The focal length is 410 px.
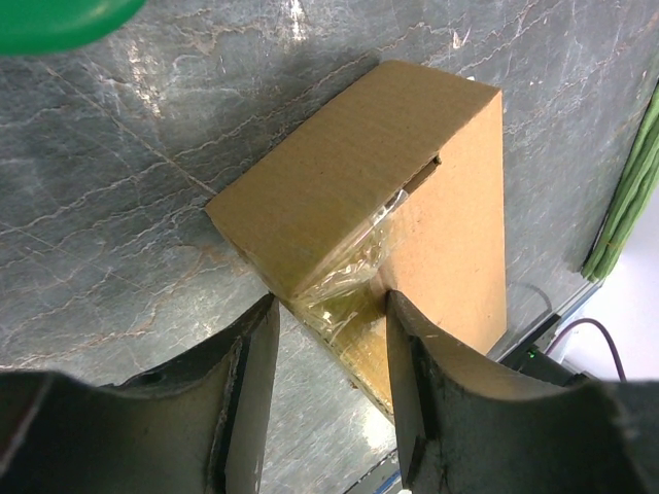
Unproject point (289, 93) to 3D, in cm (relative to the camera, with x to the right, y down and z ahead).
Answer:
(-1.6, -5.2, 13.6)

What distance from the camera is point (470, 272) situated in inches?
6.86

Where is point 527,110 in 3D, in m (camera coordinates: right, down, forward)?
(0.118, -0.085, 0.248)

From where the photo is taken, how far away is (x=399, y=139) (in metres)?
0.12

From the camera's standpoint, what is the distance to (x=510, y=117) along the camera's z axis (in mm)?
238

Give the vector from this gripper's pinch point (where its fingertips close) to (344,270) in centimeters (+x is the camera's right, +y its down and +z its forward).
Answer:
(0.5, -1.3, -3.6)

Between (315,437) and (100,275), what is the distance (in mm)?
203

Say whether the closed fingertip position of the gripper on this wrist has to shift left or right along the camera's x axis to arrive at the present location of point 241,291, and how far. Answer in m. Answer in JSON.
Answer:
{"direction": "left", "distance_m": 0.036}

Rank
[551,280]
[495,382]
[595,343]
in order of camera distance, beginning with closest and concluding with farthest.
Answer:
[495,382], [551,280], [595,343]

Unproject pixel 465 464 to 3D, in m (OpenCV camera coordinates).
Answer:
(0.020, 0.034, 0.062)

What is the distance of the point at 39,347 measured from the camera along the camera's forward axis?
0.12 m

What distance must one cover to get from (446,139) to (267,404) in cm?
9.6

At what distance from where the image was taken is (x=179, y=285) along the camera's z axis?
145 millimetres

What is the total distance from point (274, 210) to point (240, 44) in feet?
0.16

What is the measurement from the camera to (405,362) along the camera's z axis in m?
0.10

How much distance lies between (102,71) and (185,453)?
0.09 m

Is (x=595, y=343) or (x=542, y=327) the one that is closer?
(x=542, y=327)

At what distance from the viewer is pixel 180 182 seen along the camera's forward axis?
0.416 feet

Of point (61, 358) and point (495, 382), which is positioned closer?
point (495, 382)

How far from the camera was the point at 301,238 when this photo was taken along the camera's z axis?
112mm

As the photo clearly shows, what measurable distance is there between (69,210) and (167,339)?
6.3 centimetres

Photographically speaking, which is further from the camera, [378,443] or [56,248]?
[378,443]

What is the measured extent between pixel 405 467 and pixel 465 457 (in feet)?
0.16

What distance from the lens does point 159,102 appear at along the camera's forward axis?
111 mm

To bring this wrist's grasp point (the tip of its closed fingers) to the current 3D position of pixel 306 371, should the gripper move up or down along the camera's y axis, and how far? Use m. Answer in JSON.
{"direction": "down", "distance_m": 0.050}

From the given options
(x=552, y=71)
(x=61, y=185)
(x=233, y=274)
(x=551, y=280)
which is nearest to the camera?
(x=61, y=185)

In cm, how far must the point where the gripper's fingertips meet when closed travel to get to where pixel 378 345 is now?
2.5
